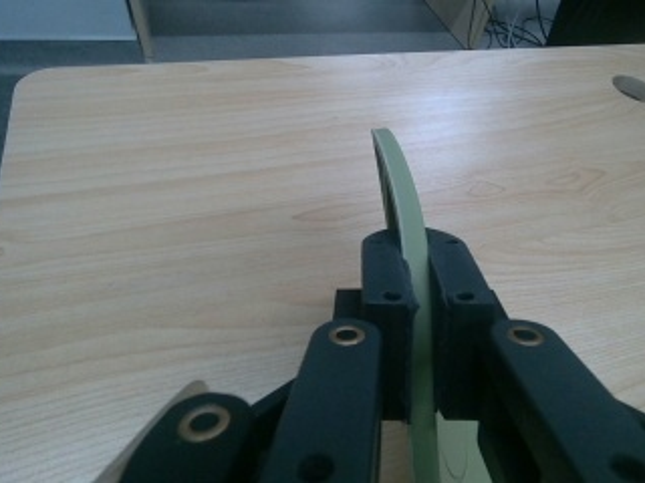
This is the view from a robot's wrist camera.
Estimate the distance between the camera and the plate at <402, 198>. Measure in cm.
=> Approximately 11.1 cm.
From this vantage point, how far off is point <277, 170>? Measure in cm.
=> Approximately 30.1 cm.
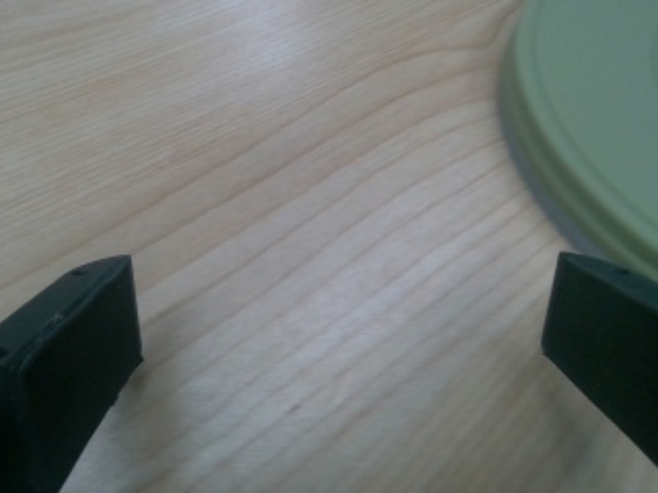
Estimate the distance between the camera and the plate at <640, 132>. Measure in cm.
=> Approximately 12.9 cm.
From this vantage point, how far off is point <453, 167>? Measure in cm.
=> Approximately 13.2 cm.
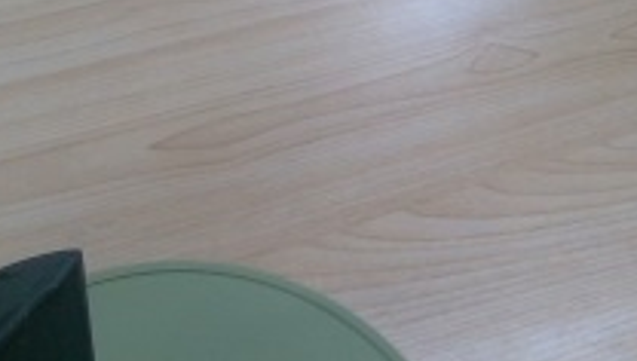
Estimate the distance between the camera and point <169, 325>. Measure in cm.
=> Approximately 18.8 cm.
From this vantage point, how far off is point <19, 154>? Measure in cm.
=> Approximately 22.6 cm.
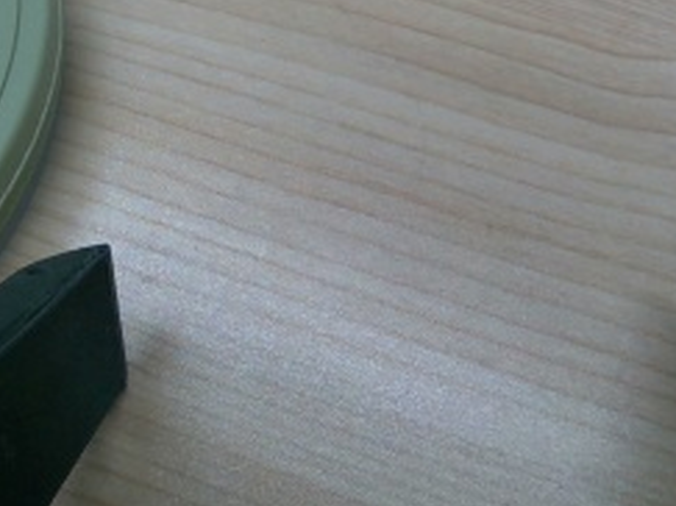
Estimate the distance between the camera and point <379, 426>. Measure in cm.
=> Approximately 9.3 cm.
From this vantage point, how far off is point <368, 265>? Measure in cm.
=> Approximately 10.3 cm.
